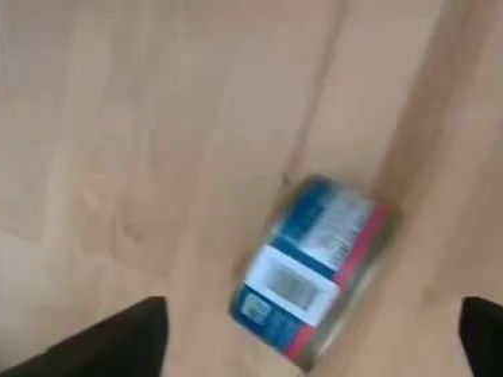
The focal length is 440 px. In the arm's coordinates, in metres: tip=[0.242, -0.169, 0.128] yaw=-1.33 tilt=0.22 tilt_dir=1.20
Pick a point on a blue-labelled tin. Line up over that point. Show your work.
Blue-labelled tin: at (306, 286)
Spot straight below the gripper: (327, 255)
Offset right in the image ≈ -0.008 m
Offset up in the image ≈ -0.012 m
Image right, in the arm's axes = (cos(yaw), sin(yaw)) = (cos(-1.33), sin(-1.33)) = (0.238, -0.971)
Image up, in the arm's axes = (-sin(yaw), cos(yaw)) = (0.971, 0.238)
Move = offset right · image right + offset up · image up = -0.008 · (0.238, -0.971) + (-0.012) · (0.971, 0.238) = (-0.014, 0.005) m
Target = tip + move = (0.242, -0.169) + (-0.014, 0.005) = (0.228, -0.164) m
Length of the move = √((-0.014)² + 0.005²) = 0.015 m
Lined up before the move (within 0.02 m)? 0.015 < 0.02, so yes
